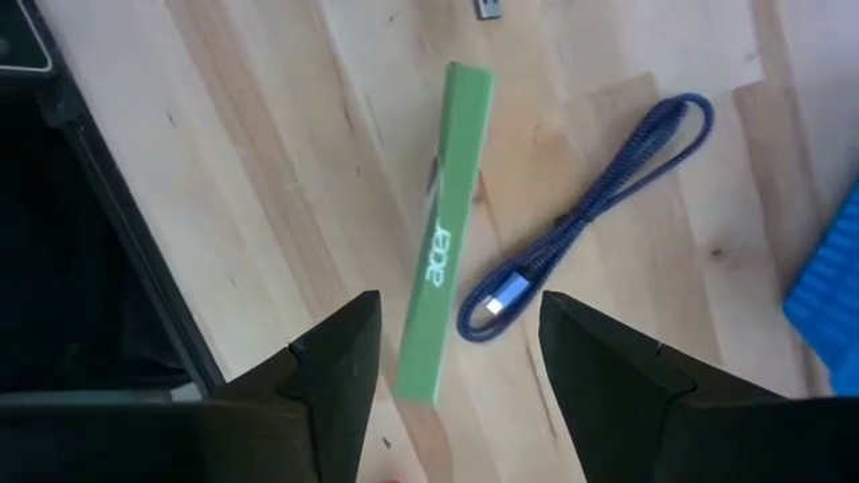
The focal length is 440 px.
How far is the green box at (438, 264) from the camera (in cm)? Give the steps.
Real size ≈ 11.5 cm
Opposite edges: (414, 405), (472, 68)
Size in pixels = sqrt((472 - 414)^2 + (405 - 68)^2) = 342 px
Distance from the camera = focal length * real size / size in pixels = 440 * 11.5 / 342 = 14.8 cm
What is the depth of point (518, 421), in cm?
24.6
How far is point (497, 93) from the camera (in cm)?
20.6
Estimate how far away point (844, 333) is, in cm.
17.7
